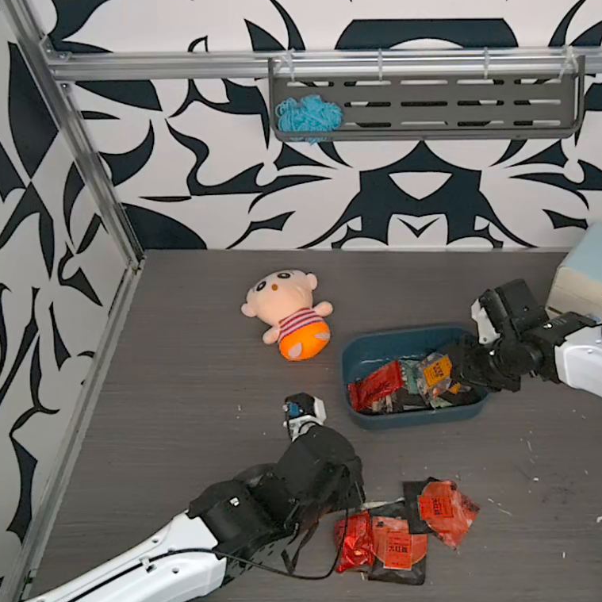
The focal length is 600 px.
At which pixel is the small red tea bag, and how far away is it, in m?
(373, 393), 0.984 m
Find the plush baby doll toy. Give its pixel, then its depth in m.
(283, 298), 1.047 m
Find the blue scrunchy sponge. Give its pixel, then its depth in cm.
(308, 115), 92.0 cm
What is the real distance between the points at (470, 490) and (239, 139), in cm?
71.2
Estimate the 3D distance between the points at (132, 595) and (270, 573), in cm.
38.1
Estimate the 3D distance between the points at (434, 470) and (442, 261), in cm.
46.8
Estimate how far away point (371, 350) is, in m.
1.02
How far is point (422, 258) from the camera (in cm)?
123.6
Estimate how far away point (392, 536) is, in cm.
85.4
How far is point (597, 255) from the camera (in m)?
1.00
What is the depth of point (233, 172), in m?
1.13
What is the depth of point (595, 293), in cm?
100.9
